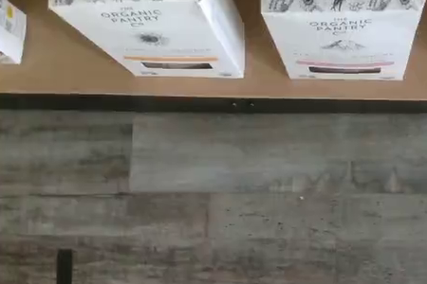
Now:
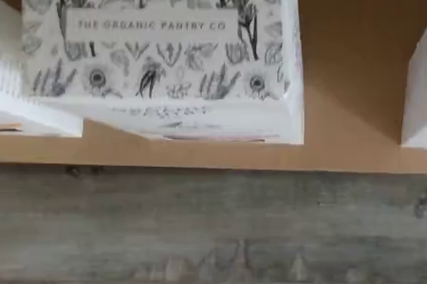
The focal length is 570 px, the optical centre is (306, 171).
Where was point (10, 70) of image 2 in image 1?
[224, 14]
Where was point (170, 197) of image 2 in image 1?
[295, 131]
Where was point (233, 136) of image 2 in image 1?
[363, 63]
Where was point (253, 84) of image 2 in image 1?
[402, 0]
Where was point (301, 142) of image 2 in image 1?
[402, 78]
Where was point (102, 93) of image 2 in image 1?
[311, 8]
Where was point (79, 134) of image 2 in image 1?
[242, 75]
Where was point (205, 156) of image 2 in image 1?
[331, 90]
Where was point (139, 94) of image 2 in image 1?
[333, 8]
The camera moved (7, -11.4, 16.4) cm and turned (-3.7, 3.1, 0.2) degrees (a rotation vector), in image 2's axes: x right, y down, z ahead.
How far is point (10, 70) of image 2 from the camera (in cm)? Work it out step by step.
In image 1: (224, 14)
Lens distortion: small
Without the rotation = (224, 14) rotated by (3.7, -3.1, -0.2) degrees = (190, -28)
Disparity in x = 190 − 10 = 180 px
Pixels from centre = 190 − 306 = -116 px
Depth = (focal length × move right − pixels from centre × move ahead) / disparity = (570 × 7 − (-116) × 16.4) / 180 = (3990 − (-1902.4)) / 180 = 5892.4 / 180 = 32.7 cm
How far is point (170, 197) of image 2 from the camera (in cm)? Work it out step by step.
In image 1: (295, 131)
Lens distortion: small
Without the rotation = (295, 131) rotated by (3.7, -3.1, -0.2) degrees = (264, 94)
Disparity in y = 94 − 197 = -103 px
Pixels from centre = 94 − 171 = -77 px
Depth = (focal length × move down − pixels from centre × move ahead) / disparity = (570 × (-11.4) − (-77) × 16.4) / (-103) = (-6498 − (-1262.8)) / (-103) = -5235.2 / (-103) = 50.8 cm
